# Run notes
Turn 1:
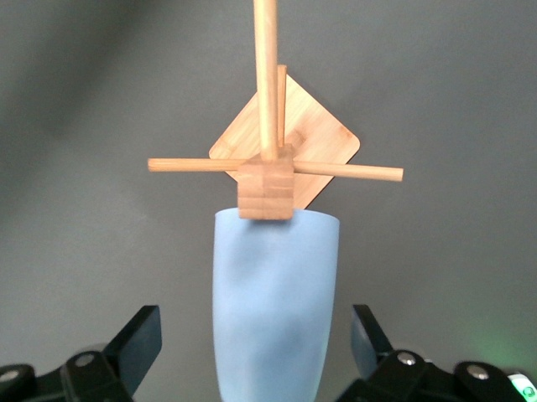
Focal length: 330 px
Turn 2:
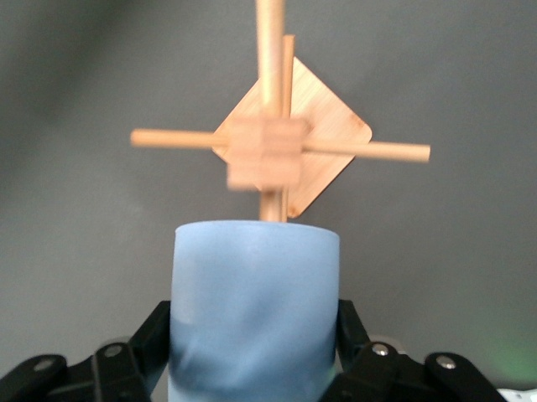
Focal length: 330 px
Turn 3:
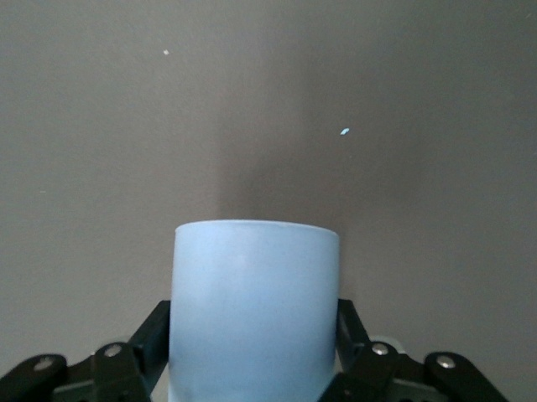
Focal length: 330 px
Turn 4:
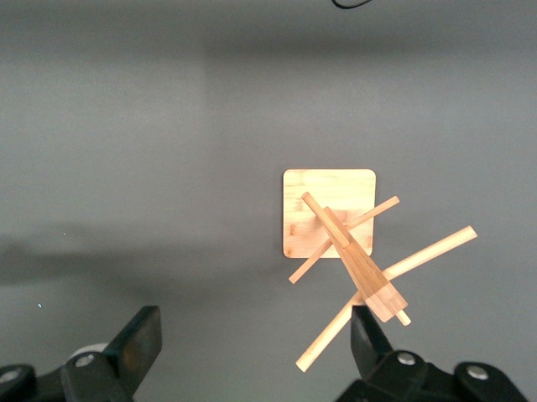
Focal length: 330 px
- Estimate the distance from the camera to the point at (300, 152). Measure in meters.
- The depth is 0.573 m.
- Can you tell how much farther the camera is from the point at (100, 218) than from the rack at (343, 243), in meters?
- Close to 0.243 m.
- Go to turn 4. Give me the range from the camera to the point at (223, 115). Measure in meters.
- Roughly 0.565 m from the viewpoint.
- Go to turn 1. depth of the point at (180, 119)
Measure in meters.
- I'd estimate 0.477 m.
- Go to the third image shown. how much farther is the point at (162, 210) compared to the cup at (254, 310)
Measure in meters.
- That's about 0.144 m.
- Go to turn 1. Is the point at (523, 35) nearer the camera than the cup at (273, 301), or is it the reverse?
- That's the cup at (273, 301).
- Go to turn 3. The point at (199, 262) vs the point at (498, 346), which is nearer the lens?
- Looks like the point at (199, 262).
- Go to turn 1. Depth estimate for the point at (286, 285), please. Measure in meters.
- It's roughly 0.166 m from the lens.
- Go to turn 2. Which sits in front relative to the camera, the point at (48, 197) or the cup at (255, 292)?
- The closer one is the cup at (255, 292).
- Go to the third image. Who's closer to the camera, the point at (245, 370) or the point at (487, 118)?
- The point at (245, 370) is nearer.
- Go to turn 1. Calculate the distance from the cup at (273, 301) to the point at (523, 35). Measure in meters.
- They're about 0.508 m apart.
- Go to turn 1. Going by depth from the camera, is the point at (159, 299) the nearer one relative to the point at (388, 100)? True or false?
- False
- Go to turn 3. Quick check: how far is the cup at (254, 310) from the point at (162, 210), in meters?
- Estimated: 0.167 m.
